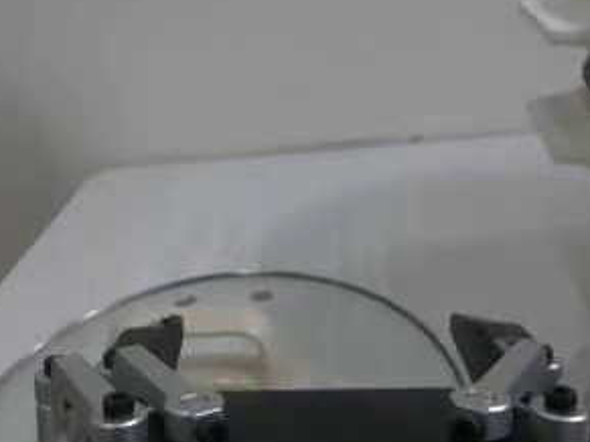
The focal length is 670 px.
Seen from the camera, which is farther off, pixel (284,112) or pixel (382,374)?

pixel (284,112)

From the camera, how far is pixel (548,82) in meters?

0.662

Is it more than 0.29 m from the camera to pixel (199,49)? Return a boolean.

true

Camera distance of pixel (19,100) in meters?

0.709

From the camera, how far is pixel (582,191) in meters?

0.559

